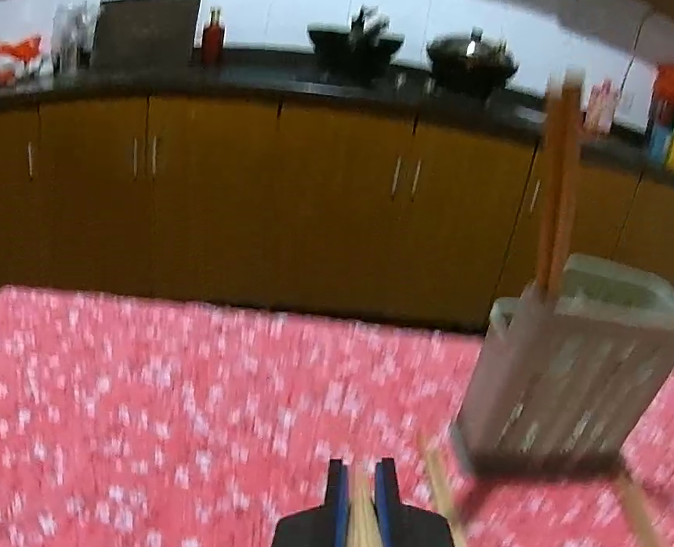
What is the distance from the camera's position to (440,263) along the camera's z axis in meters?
1.519

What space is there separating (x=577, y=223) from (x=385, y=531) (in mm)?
1595

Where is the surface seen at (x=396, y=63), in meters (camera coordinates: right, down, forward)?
(0.221, -0.832, 1.755)

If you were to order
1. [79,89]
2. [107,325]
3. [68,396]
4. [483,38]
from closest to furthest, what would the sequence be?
[68,396] → [107,325] → [79,89] → [483,38]

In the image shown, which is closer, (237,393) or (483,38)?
(237,393)

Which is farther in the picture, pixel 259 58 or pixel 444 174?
pixel 259 58

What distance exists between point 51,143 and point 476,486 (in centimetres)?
149.8

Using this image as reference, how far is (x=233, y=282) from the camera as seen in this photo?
4.999 ft

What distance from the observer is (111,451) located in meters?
0.278

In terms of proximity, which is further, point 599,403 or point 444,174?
point 444,174

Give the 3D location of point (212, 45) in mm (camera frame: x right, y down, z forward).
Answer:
(-467, -877, 1640)

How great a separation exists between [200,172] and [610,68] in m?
1.726

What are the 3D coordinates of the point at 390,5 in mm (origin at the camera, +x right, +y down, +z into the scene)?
(189, -1050, 1653)

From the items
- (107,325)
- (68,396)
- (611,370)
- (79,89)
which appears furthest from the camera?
(79,89)

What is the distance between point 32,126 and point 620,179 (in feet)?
6.159

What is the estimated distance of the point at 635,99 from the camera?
1785 millimetres

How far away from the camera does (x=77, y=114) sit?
1.246 m

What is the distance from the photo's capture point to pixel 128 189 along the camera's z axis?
4.471 feet

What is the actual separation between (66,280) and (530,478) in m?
1.601

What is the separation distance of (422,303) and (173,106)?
0.999 m

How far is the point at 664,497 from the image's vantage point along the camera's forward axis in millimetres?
291

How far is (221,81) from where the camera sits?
4.133 feet

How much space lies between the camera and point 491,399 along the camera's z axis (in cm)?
28.1
